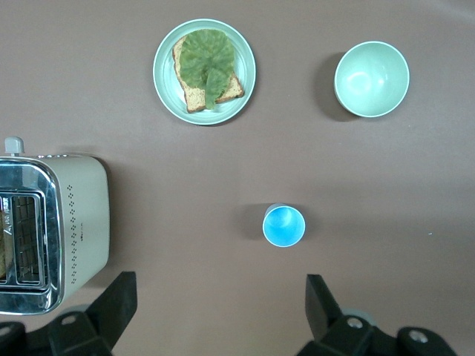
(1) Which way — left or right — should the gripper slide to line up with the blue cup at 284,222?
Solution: right
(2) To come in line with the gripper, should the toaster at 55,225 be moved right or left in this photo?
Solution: right
